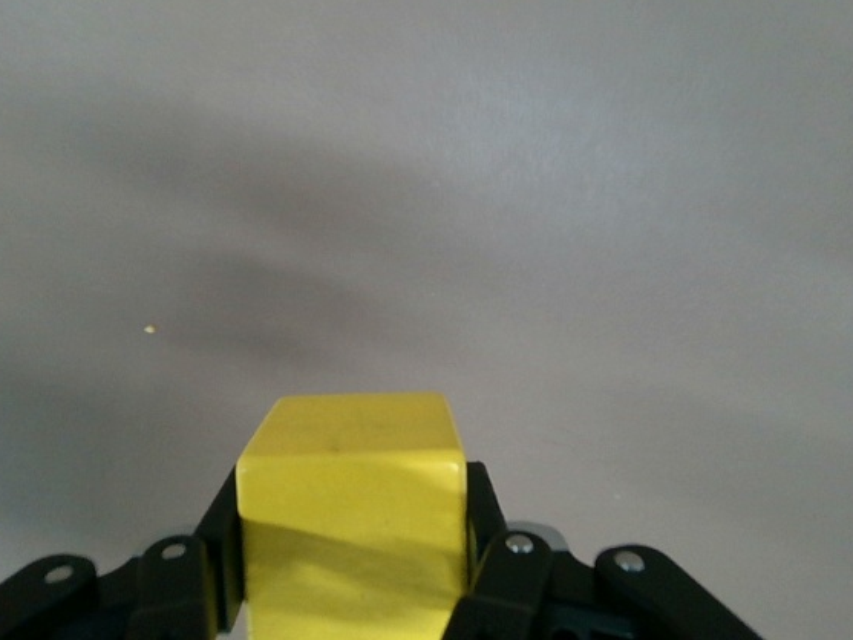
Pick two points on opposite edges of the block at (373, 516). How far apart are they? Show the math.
True span ≈ 4.8 cm
Opposite edges: (242, 516), (464, 516)
Apparent span = 464 − 242 = 222 px
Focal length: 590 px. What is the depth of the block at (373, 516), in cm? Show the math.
Distance from the camera = focal length × true span ÷ apparent span = 590 × 4.8 ÷ 222 = 12.8 cm
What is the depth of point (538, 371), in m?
0.354
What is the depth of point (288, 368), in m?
0.362
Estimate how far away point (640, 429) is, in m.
0.358
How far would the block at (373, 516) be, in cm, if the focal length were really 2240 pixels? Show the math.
Distance from the camera = focal length × true span ÷ apparent span = 2240 × 4.8 ÷ 222 = 48.4 cm
